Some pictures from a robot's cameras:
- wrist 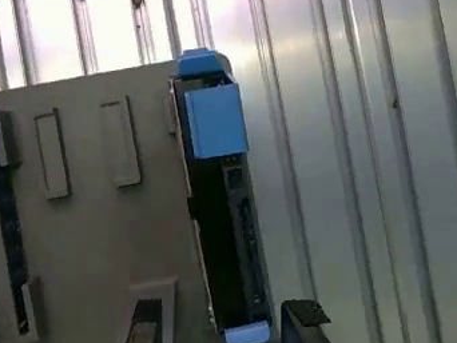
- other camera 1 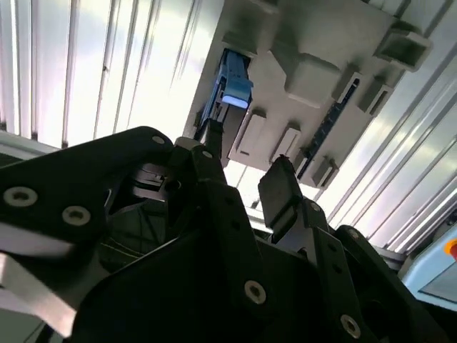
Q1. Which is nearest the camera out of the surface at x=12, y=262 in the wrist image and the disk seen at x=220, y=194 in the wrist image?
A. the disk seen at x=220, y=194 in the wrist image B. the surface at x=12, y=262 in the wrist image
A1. A

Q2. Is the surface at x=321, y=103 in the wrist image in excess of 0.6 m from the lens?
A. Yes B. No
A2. B

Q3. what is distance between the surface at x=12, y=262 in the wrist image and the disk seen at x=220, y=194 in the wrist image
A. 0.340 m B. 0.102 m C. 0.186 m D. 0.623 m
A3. C

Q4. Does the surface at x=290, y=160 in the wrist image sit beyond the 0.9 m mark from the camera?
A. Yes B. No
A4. B

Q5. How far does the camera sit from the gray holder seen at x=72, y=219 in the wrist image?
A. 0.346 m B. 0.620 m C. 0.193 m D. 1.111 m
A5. A

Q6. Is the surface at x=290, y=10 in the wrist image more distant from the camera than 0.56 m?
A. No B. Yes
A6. A

